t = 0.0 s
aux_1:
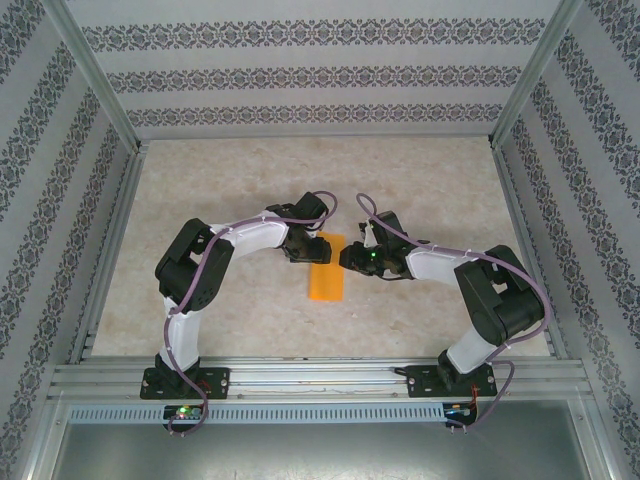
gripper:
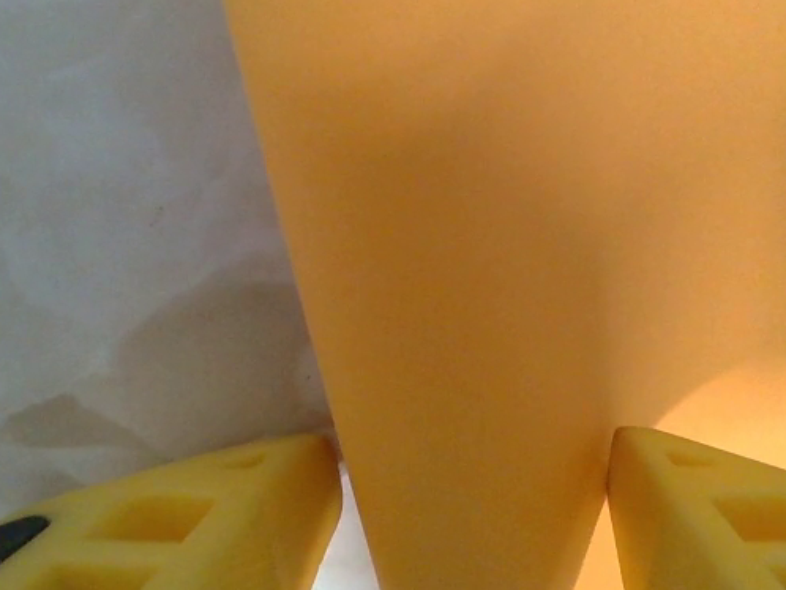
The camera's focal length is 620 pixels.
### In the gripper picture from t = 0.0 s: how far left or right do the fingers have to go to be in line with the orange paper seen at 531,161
right by 0.9 centimetres

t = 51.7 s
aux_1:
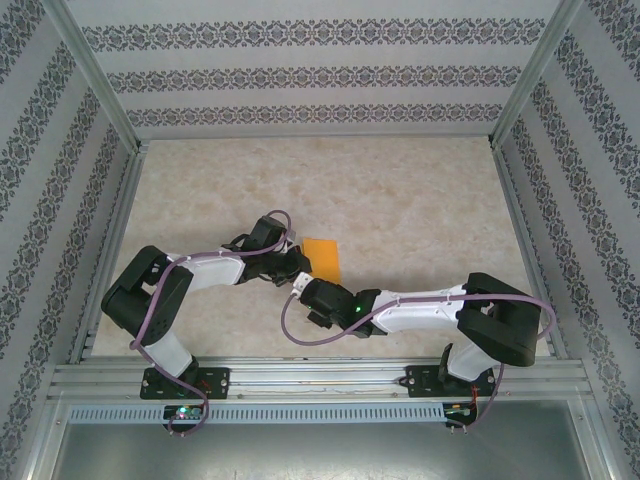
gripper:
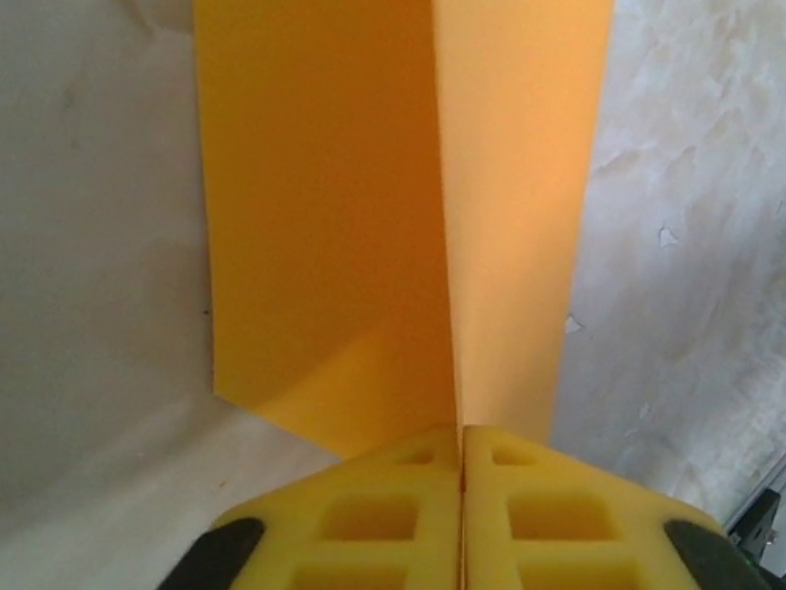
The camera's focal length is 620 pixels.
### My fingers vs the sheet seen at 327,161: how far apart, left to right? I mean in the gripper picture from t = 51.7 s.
left by 1.7 centimetres

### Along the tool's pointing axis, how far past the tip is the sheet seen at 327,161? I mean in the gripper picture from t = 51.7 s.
0.5 centimetres

